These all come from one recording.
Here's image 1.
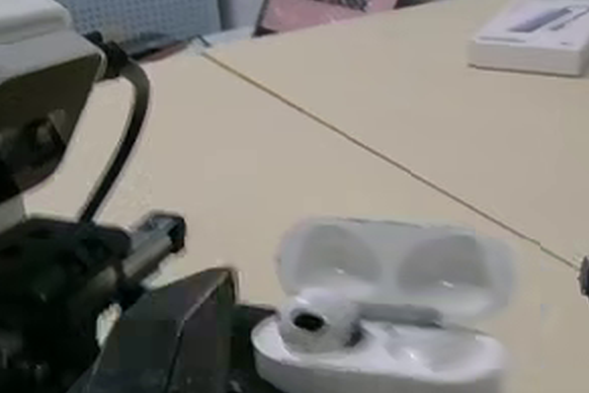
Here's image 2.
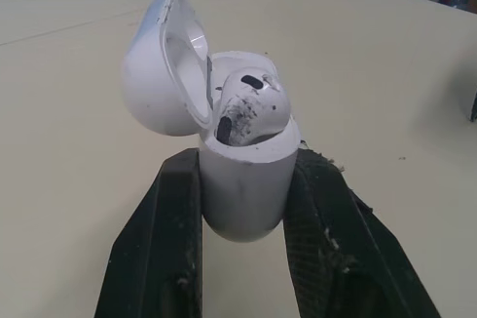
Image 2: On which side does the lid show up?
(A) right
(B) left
(B) left
